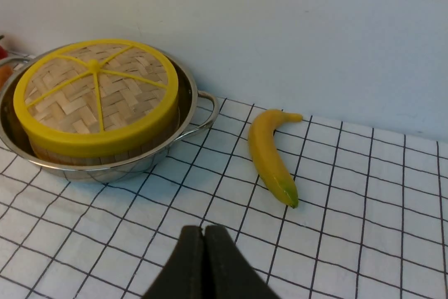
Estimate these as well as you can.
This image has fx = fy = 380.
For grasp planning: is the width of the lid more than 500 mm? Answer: No.
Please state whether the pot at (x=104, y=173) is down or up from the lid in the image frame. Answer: Down.
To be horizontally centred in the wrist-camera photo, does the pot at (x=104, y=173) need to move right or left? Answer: Right.
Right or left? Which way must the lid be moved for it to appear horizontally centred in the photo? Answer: Right.
